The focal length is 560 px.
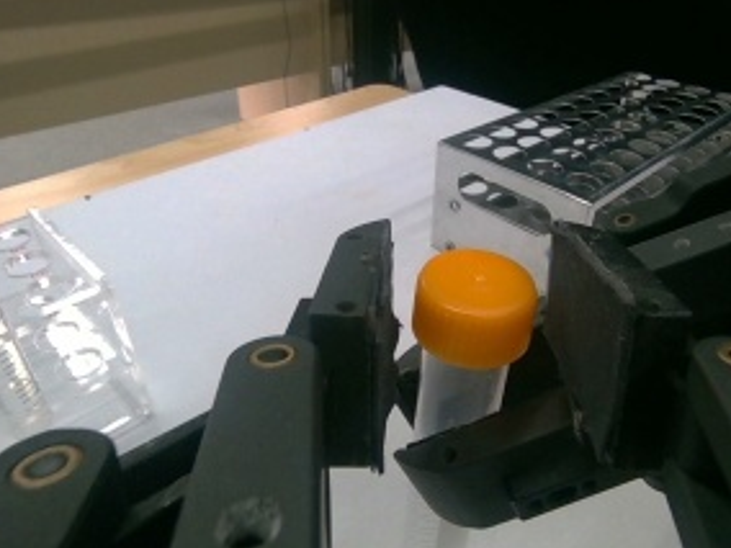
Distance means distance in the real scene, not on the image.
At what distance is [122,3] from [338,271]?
5.293ft

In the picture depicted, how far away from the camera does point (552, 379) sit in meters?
0.124

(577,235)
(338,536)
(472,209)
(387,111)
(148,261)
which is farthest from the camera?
(387,111)

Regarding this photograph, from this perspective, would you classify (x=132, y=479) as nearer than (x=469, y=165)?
Yes

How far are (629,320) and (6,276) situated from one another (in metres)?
0.231

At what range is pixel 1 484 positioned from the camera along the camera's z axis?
5.6cm

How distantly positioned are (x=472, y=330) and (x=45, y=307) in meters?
0.181

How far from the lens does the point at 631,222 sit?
0.128 metres

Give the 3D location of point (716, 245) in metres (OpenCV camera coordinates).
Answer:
(0.073, -0.006, 0.109)

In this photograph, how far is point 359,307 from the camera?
0.250 feet

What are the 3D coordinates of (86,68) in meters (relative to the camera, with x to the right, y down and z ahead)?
(-0.694, -0.516, 1.441)

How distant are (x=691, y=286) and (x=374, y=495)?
153 millimetres

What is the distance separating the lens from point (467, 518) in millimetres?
106

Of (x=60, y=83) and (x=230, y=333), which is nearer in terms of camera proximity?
(x=230, y=333)

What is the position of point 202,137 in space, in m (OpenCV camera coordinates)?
(-0.160, -0.135, 0.563)

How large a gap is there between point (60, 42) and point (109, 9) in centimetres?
14.2

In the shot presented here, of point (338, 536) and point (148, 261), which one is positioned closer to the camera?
point (338, 536)

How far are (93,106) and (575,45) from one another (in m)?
1.195

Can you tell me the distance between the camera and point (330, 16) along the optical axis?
70.13 inches

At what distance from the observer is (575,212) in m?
0.271

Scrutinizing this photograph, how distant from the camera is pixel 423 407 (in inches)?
4.30

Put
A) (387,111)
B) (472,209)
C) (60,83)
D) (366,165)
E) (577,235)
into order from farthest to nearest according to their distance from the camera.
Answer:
(60,83), (387,111), (366,165), (472,209), (577,235)

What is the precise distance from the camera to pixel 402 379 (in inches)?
4.81
